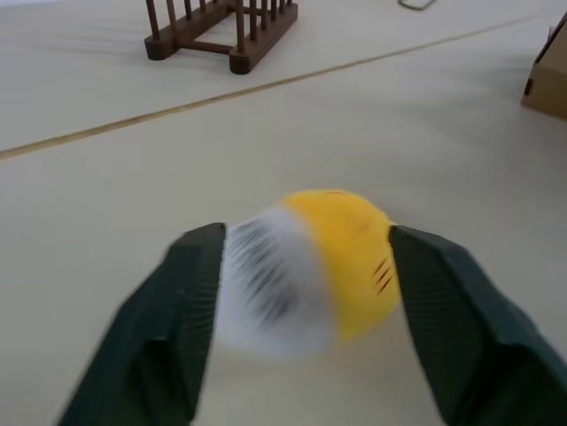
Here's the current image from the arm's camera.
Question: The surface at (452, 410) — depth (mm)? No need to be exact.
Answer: 70 mm.

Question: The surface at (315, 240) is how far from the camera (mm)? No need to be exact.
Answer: 136 mm.

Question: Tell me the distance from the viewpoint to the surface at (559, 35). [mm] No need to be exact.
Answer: 286 mm.

